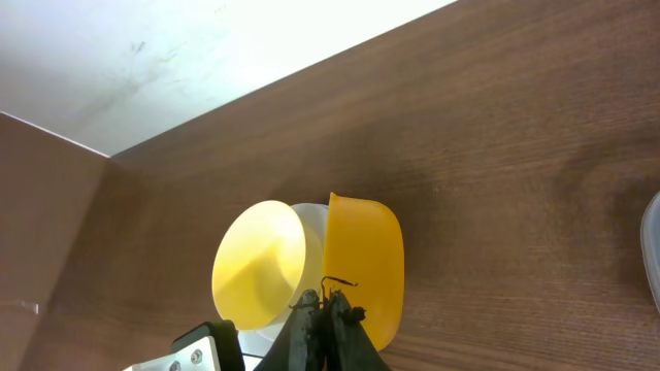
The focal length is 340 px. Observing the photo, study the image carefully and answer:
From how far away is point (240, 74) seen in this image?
22.99 inches

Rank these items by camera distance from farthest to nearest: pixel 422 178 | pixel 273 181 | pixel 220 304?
pixel 273 181 > pixel 422 178 > pixel 220 304

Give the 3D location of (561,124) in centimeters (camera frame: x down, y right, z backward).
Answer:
(-5.2, 19.9, -28.3)

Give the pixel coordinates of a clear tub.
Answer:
(653, 247)

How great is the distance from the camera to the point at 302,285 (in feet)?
0.900

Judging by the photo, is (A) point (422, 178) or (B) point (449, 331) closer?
(B) point (449, 331)

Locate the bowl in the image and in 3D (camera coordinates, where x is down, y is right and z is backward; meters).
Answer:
[258,263], at (0.084, -0.074, -0.360)

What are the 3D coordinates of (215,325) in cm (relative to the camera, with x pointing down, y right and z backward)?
(9.7, -7.8, -23.1)

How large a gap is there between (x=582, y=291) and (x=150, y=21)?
611 mm

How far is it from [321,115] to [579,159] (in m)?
0.307

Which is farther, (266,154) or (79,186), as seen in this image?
(79,186)

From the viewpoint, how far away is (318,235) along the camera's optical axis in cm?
33.1

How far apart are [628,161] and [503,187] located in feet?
0.277

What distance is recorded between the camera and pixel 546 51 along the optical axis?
317 mm

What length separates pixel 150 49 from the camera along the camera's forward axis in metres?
0.554

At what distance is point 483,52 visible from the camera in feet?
1.177

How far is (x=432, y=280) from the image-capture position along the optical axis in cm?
29.2

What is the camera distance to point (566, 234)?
9.79 inches

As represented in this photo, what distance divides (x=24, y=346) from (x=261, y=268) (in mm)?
775
